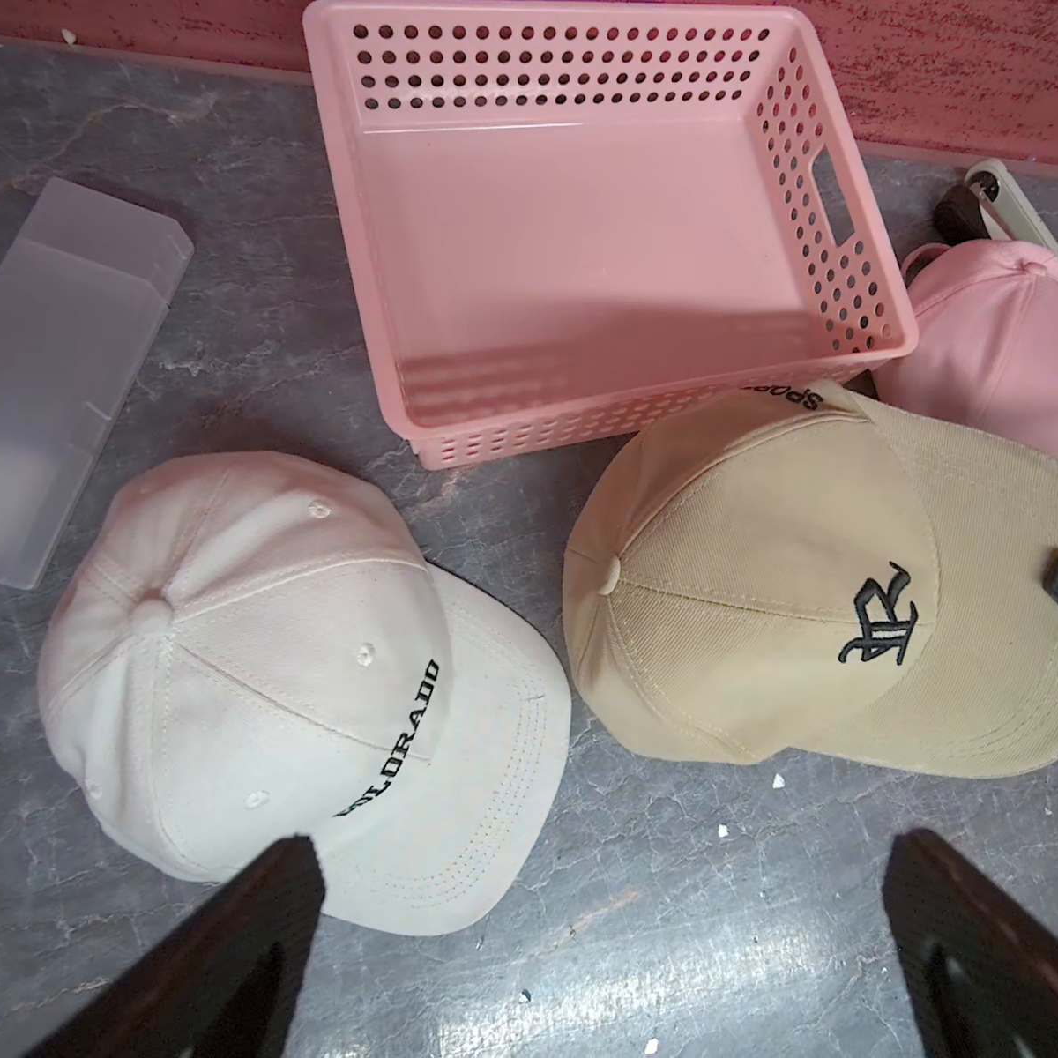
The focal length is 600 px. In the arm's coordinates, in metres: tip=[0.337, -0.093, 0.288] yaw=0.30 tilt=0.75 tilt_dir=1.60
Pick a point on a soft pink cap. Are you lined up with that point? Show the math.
Soft pink cap: pixel (1002, 358)
Where the gripper would land if lowered vertically: (496, 737)
Gap right in the image ≈ 0.315 m
Gap up in the image ≈ 0.221 m
Image right, in the arm's axes = (cos(yaw), sin(yaw)) = (cos(0.30), sin(0.30)) = (0.955, 0.296)
Image up, in the arm's axes = (-sin(yaw), cos(yaw)) = (-0.296, 0.955)
Move = gap right × image right + gap up × image up = 0.315 × (0.955, 0.296) + 0.221 × (-0.296, 0.955) = (0.235, 0.304) m
Target = tip + move = (0.337, -0.093) + (0.235, 0.304) = (0.572, 0.211) m
Distance to move = √(0.235² + 0.304²) = 0.384 m
Lined up (within 0.02 m)? 0.384 ≥ 0.02, so no
